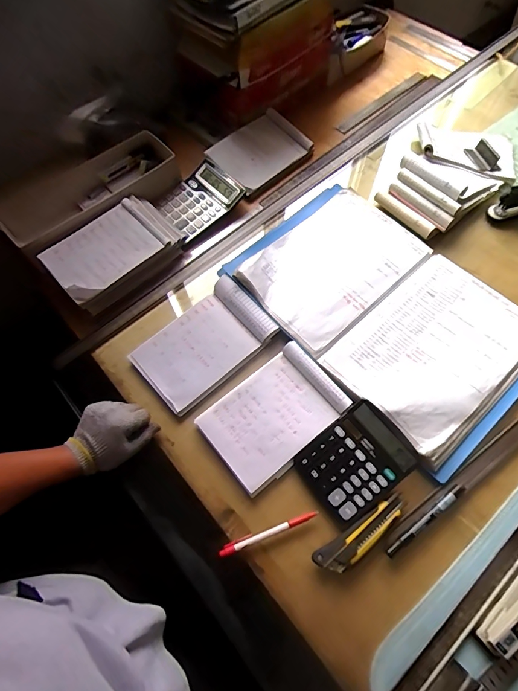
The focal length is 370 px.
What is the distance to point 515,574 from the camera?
0.48 meters

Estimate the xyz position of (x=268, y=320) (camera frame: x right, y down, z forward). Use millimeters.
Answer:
(17, -42, 620)

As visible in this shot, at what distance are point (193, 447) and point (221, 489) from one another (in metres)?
0.08

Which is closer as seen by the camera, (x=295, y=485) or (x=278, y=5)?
(x=295, y=485)

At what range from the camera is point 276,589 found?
50.7 cm

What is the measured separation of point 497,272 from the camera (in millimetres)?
680

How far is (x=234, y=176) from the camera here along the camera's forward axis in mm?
761

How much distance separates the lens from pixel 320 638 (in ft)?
1.59

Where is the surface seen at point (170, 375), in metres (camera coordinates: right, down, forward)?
(-0.145, 0.049, 0.611)

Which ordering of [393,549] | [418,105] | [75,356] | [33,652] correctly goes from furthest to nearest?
[418,105], [75,356], [393,549], [33,652]

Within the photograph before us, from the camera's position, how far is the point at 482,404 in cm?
55.3

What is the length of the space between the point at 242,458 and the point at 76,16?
0.77 metres

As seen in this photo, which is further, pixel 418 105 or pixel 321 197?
pixel 418 105

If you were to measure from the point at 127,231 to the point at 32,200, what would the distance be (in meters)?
0.22

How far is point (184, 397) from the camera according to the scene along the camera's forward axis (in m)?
0.59

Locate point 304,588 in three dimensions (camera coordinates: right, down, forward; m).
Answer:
(0.062, 0.328, 0.506)

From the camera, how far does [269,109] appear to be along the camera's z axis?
786mm

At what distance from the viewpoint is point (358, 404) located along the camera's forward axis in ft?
1.80

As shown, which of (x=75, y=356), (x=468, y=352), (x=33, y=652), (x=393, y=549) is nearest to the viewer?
(x=33, y=652)

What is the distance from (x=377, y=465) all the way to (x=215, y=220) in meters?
0.53

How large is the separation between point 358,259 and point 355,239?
4.5 centimetres

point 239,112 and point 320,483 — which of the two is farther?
point 239,112

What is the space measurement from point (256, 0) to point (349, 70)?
0.38 meters
